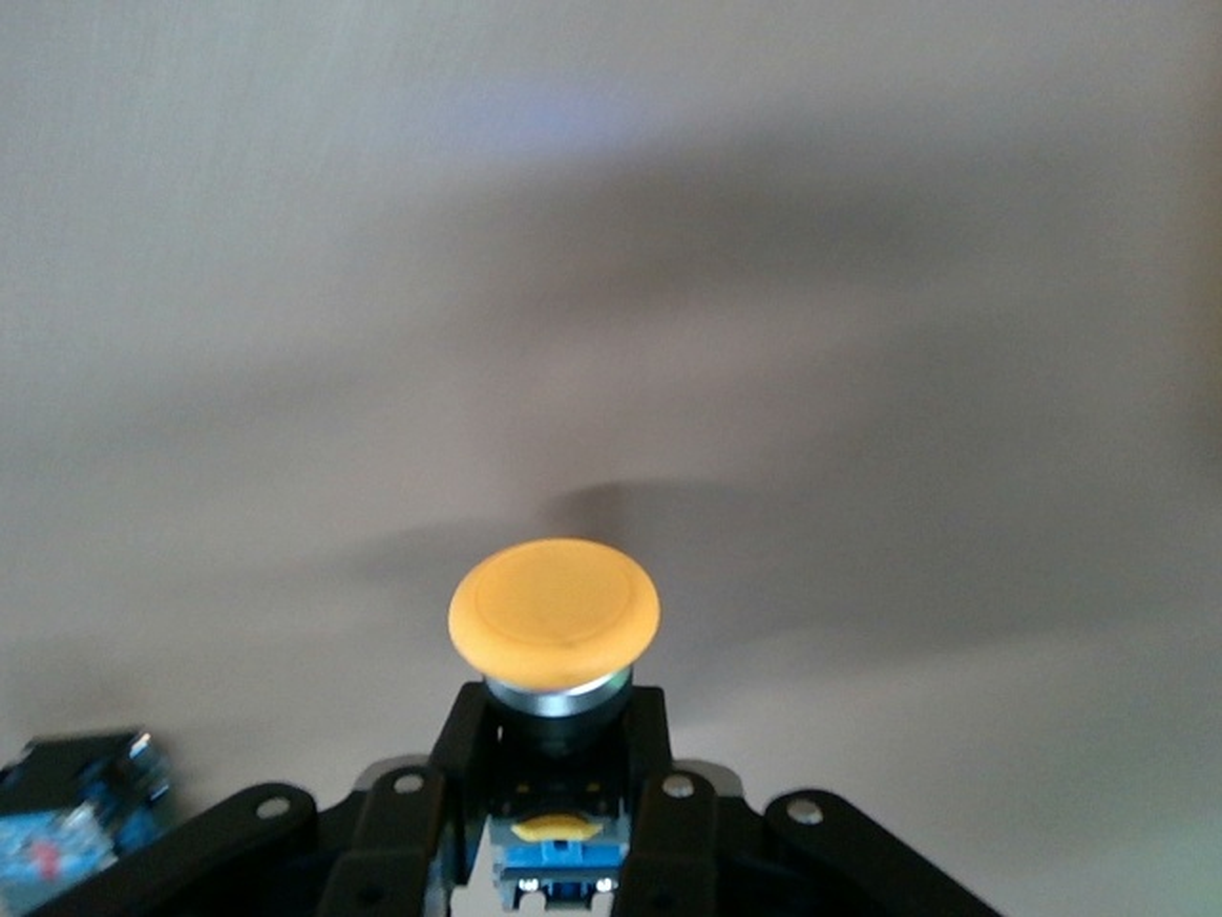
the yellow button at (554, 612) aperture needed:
3.8 cm.
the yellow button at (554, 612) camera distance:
13.5 cm.
